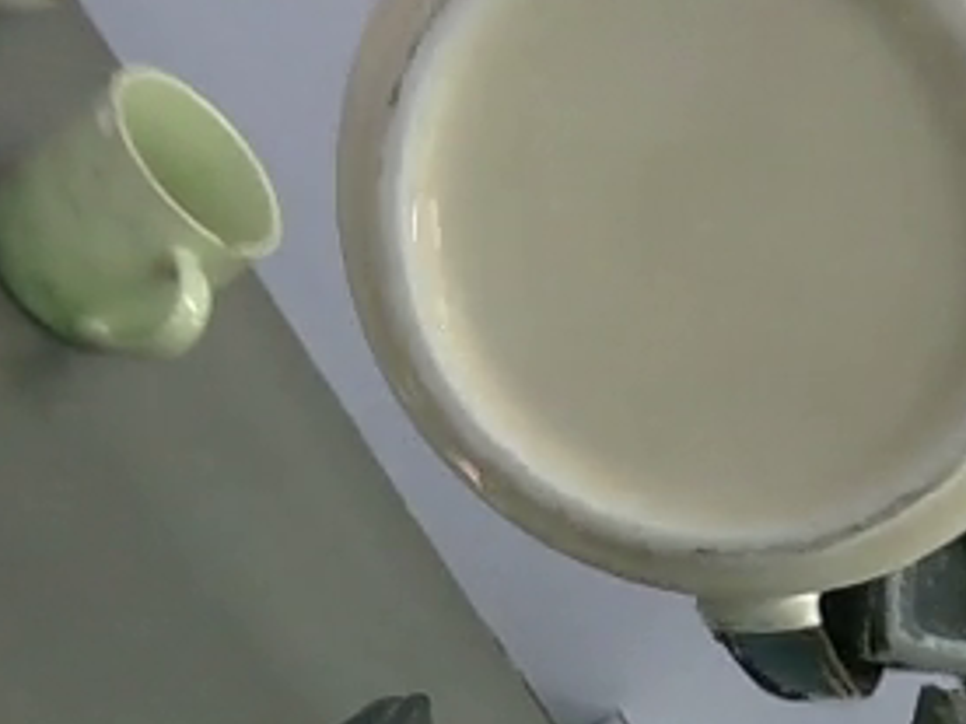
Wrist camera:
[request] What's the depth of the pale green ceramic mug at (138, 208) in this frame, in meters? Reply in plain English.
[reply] The pale green ceramic mug at (138, 208) lies at roughly 0.526 meters from the camera.
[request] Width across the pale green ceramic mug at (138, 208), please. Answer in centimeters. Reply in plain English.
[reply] The width across the pale green ceramic mug at (138, 208) works out to 11.6 centimeters.
